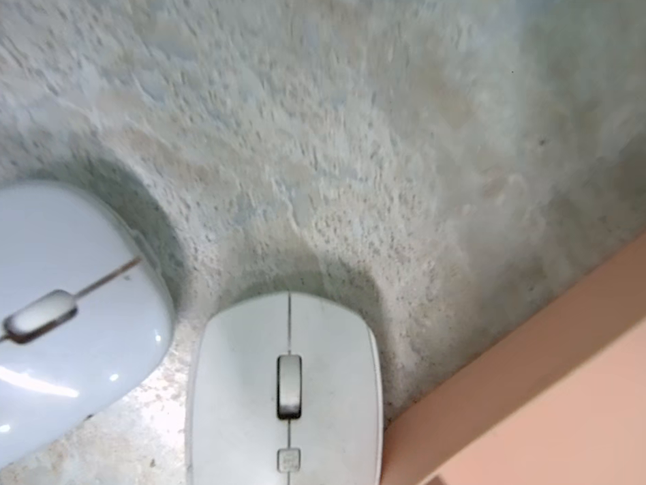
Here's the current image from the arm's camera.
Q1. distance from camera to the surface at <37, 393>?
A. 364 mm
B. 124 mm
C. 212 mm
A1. B

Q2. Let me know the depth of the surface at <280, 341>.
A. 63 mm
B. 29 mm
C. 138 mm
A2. C

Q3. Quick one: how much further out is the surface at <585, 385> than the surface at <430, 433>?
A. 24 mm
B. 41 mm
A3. A

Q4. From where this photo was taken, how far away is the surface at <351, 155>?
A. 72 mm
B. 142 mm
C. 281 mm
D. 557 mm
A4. B

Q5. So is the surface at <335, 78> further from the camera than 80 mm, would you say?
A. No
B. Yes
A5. B

